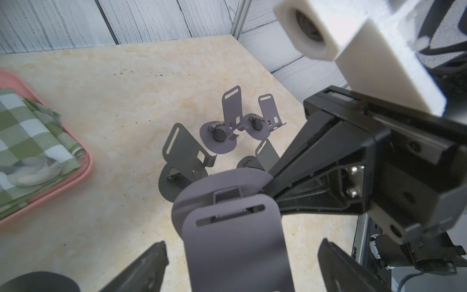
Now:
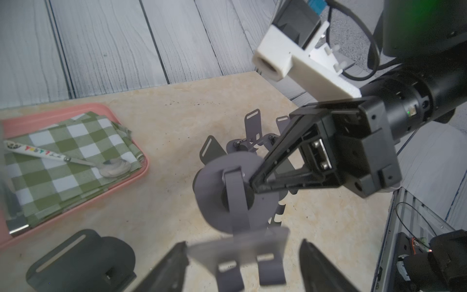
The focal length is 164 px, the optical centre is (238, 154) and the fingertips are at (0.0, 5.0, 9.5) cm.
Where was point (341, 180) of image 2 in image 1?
[366, 208]
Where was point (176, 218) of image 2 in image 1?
[138, 230]
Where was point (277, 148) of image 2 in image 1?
[293, 166]
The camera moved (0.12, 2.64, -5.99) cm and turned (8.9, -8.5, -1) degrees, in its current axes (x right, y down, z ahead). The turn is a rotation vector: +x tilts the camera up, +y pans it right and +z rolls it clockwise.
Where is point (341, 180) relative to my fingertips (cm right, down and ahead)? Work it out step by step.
Match in image 1: (366, 208)
Lens distortion: small
Corrected for the turn = (366, 208) rotated by (-8.9, 8.5, 1) degrees = (422, 252)
Shift in x = 422 − 341 = 81 px
Pixels from centre = 422 − 238 = 184 px
Depth = (focal length × move right − pixels from centre × move ahead) / shift = (164 × 0.12 − 184 × (-5.99)) / 81 = (19.68 − (-1102.16)) / 81 = 1121.84 / 81 = 13.8 cm
Right of the camera ≈ 8.6 cm
Down from the camera ≈ 2.0 cm
Offset = (right, down, depth) − fingertips = (8.6, 2.0, 13.8) − (0.0, 5.0, 9.5) = (8.6, -3.0, 4.3) cm
Between the fingers? no
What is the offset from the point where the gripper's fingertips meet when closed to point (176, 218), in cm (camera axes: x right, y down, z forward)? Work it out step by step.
Match in image 1: (138, 230)
Lens distortion: small
Corrected for the turn = (138, 230) rotated by (-8.9, 8.5, 1) degrees = (161, 254)
Shift in y = 254 − 218 = 36 px
Pixels from centre = 254 − 154 = 100 px
Depth = (focal length × move down − pixels from centre × move ahead) / shift = (164 × 2.64 − 100 × (-5.99)) / 36 = (432.96 − (-599)) / 36 = 1031.96 / 36 = 28.7 cm
Right of the camera ≈ -11.0 cm
Down from the camera ≈ 10.4 cm
Offset = (right, down, depth) − fingertips = (-11.0, 10.4, 28.7) − (0.0, 5.0, 9.5) = (-11.0, 5.4, 19.2) cm
Between the fingers? no
